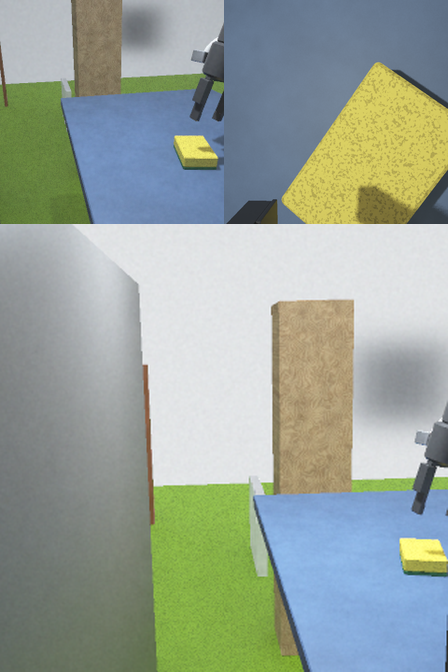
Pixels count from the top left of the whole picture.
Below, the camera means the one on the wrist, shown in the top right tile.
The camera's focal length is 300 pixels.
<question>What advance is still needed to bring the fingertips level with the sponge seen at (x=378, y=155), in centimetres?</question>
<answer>6.2 cm</answer>
